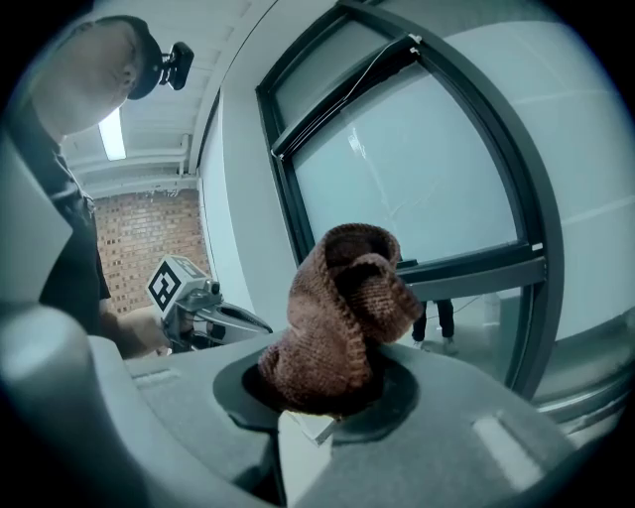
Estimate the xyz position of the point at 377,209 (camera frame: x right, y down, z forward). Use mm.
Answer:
(228, -175, 549)

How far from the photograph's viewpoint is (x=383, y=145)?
0.480m

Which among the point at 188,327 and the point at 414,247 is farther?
the point at 414,247

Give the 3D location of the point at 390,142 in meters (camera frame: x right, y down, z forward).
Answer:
(0.271, -0.427, 0.460)

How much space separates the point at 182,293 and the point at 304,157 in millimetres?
859

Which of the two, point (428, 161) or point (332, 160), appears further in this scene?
point (332, 160)

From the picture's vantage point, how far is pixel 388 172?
492 millimetres

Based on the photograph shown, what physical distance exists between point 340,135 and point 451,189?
0.527 meters

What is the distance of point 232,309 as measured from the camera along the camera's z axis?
22.7 cm

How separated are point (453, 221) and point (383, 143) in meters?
0.386

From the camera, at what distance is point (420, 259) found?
467 mm

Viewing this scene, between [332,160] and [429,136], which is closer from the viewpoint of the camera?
[429,136]

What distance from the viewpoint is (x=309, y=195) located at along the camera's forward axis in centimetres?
78.3

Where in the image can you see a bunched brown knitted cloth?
(338, 309)

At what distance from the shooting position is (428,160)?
0.390m

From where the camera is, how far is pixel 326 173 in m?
0.681

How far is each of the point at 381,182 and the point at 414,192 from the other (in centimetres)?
13.2

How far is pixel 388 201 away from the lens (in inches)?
20.27
